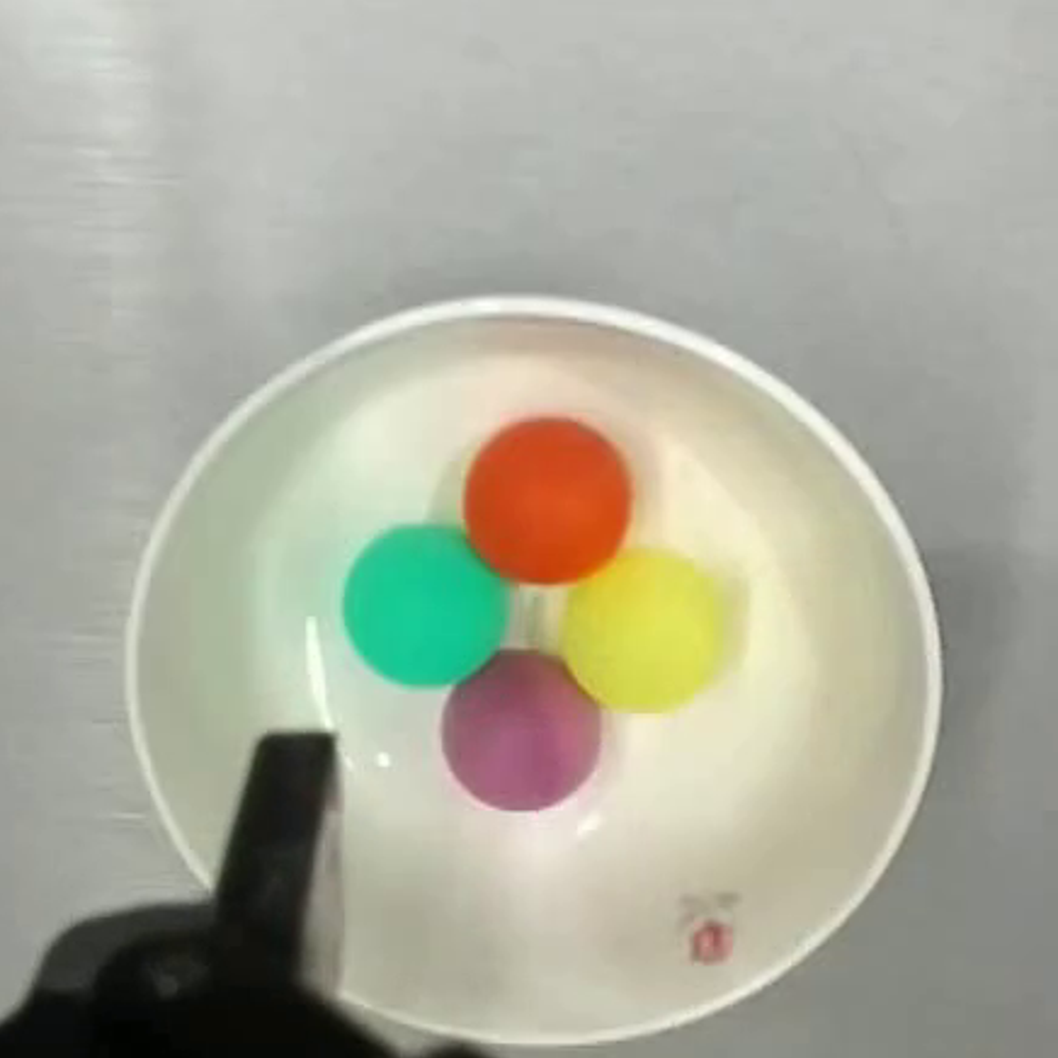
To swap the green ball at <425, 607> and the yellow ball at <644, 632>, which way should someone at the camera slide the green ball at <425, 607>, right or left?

right

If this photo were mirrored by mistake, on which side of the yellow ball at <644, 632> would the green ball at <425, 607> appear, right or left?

right

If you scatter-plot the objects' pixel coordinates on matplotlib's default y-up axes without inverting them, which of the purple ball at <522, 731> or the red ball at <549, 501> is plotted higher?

the purple ball

